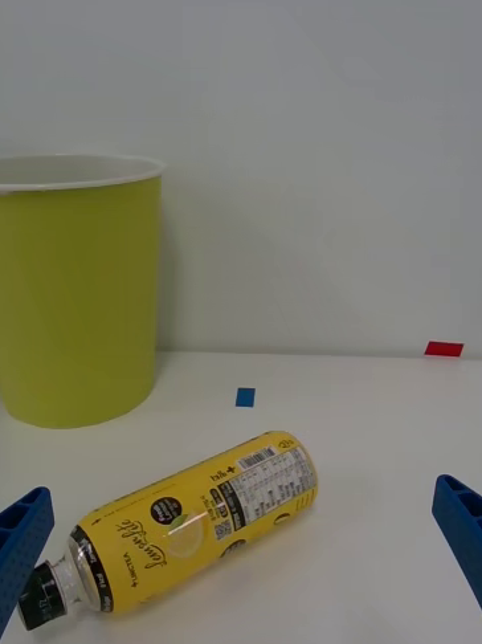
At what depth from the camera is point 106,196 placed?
413 millimetres

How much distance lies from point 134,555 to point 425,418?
342 millimetres

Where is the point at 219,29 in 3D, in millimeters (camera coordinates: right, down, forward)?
(-21, -280, 510)

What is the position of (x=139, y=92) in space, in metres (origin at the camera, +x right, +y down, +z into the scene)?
(-0.102, -0.232, 0.537)

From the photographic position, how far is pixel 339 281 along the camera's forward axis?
617mm

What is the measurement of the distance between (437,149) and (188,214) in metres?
0.273

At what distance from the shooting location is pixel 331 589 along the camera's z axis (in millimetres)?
334

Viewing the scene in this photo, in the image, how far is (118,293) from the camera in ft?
1.520

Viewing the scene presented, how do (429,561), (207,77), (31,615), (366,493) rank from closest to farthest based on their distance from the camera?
1. (31,615)
2. (429,561)
3. (366,493)
4. (207,77)

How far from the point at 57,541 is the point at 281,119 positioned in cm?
44.1

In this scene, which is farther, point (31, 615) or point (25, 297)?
point (25, 297)

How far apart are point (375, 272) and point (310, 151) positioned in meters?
0.157

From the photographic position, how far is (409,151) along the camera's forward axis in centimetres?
55.3

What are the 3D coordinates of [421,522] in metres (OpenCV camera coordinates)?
(0.139, 0.154, 0.390)

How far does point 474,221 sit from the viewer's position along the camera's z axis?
1.906 ft

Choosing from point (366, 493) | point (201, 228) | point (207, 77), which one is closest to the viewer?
point (366, 493)

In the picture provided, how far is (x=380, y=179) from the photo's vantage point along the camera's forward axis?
566 millimetres

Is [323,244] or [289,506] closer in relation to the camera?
[289,506]

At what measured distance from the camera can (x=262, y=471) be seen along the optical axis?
351 millimetres

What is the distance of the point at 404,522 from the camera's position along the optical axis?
0.389 meters

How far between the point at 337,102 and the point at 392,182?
4.02 inches

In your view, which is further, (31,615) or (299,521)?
(299,521)

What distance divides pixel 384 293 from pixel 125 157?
0.330 m
